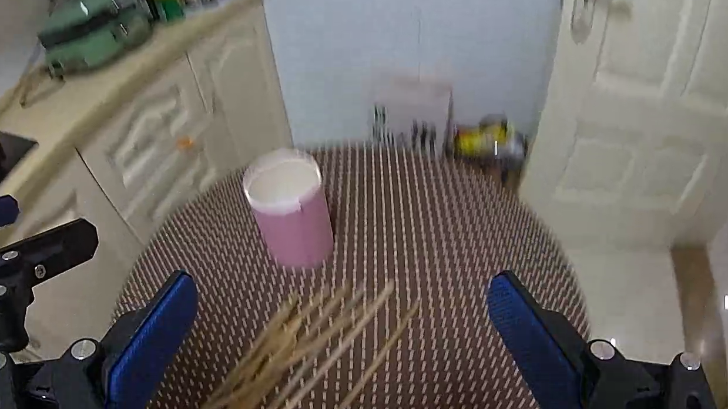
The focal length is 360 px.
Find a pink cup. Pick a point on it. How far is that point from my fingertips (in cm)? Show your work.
Where the fingertips would meet: pixel (345, 273), depth ≈ 12.9 cm
Pink cup: pixel (282, 183), depth ≈ 38.9 cm
Forward = object depth − fingertip depth = 38.9 − 12.9 = 26.0 cm
Right of the fingertips ≈ -6.6 cm
Down from the fingertips ≈ -2.6 cm
Distance = √(forward² + right² + down²) = √(26.0² + (-6.6)² + (-2.6)²) = 27.0 cm
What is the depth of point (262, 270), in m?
0.405
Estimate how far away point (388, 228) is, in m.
0.435
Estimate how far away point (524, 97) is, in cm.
103.6
